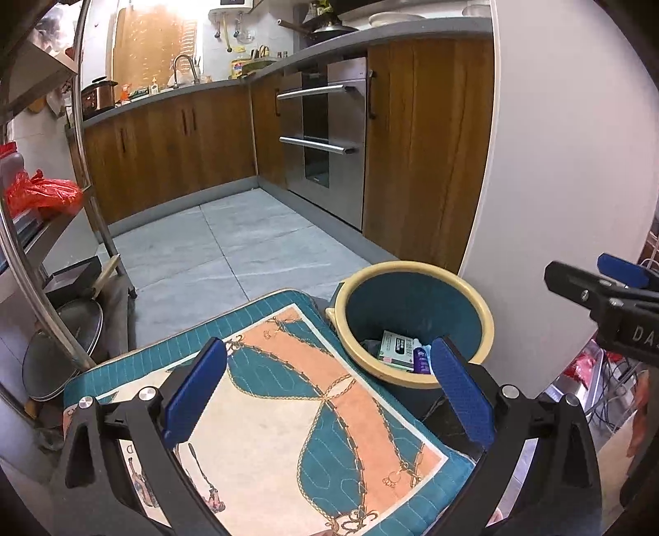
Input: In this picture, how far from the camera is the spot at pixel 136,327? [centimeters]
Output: 65.6 cm
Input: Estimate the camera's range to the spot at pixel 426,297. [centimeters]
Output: 47.8 cm
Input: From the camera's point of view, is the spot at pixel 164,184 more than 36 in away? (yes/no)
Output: yes
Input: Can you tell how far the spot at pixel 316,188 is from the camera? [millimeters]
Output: 1040 mm
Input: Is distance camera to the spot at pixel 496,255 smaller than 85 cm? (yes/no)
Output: yes
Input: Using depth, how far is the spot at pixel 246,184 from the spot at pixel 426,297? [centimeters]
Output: 150.2 cm
